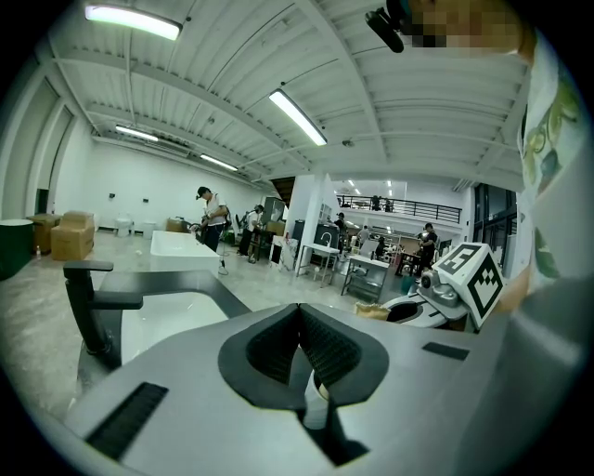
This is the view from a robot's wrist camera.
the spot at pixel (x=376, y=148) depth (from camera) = 2.5 meters
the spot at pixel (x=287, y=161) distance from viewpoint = 4.1 meters
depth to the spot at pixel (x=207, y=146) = 3.2 meters
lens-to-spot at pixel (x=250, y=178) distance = 5.3 meters
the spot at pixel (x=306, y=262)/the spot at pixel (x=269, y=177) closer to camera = The spot at pixel (x=306, y=262)
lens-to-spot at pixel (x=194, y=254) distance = 1.5 meters
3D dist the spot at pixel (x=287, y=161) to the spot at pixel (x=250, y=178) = 2.0 meters
